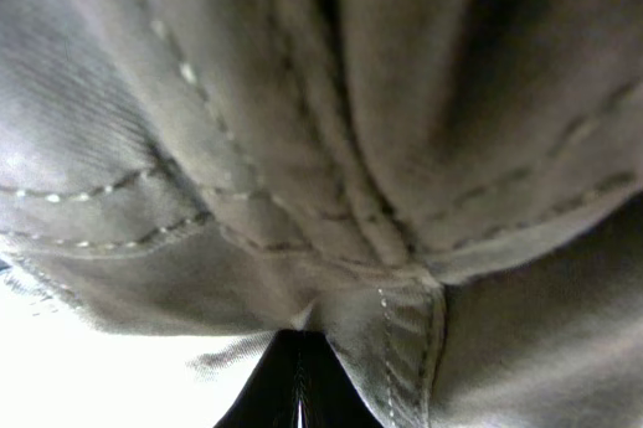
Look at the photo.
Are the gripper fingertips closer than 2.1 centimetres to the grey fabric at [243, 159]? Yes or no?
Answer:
No.
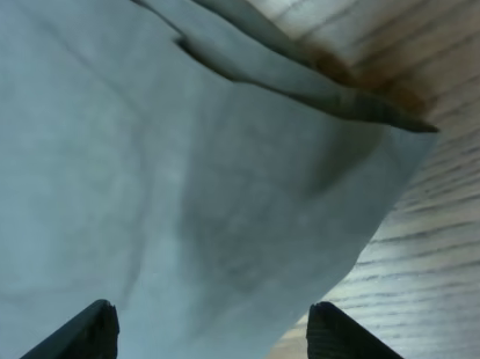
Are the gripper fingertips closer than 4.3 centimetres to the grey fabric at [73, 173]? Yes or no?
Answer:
No.
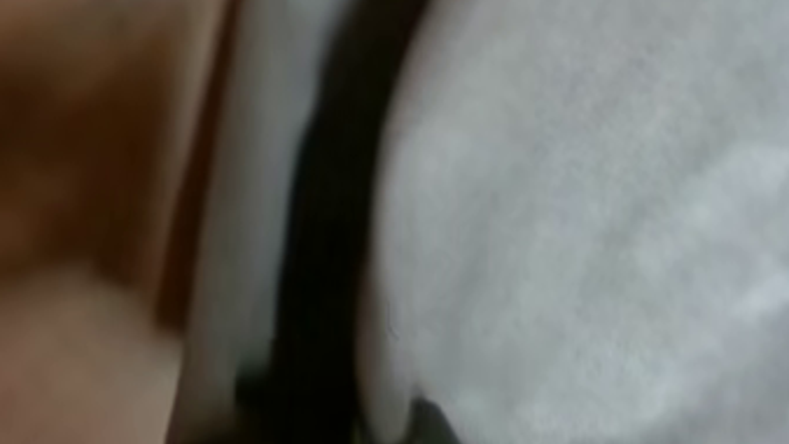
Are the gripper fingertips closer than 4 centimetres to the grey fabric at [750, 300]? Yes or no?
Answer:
No.
